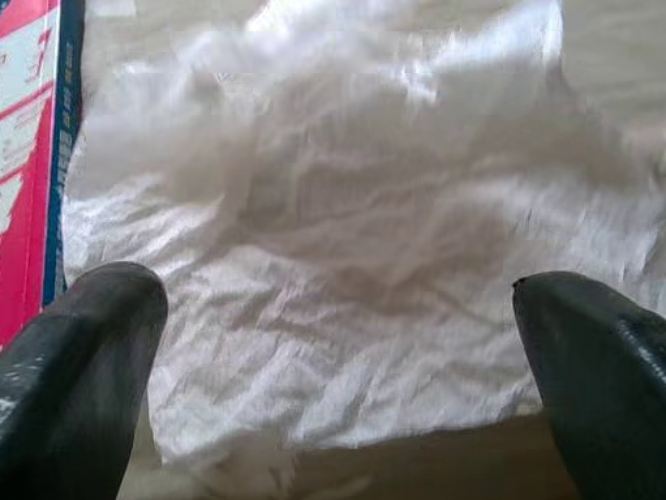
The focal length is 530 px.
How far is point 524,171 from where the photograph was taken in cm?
17.6

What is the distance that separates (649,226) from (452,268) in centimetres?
6.4

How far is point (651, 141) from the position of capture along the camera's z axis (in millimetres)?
184

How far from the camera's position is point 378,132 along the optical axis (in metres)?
0.185

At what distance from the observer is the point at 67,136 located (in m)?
0.198

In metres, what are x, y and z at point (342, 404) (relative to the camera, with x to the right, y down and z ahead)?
(0.003, 0.047, 0.161)

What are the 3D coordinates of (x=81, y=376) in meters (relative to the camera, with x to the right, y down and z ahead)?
(-0.031, 0.015, 0.064)

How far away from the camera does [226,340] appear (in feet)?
0.543

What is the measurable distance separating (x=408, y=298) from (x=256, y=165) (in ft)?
0.232

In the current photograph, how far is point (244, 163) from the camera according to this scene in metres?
0.186

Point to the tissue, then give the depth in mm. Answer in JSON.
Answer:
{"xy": [362, 276], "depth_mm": 171}

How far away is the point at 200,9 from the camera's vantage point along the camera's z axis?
235mm

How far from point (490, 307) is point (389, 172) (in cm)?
5.6

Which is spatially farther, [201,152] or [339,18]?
[339,18]

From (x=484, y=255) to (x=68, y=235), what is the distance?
137mm

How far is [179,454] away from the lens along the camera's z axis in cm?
15.8

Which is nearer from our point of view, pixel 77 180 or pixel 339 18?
pixel 77 180
